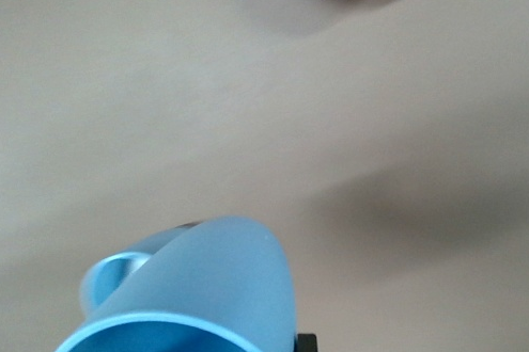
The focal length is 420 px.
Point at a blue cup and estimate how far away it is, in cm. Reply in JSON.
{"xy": [188, 308], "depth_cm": 11.4}
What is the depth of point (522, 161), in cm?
36.8
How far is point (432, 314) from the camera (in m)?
0.414
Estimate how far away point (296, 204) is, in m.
0.393
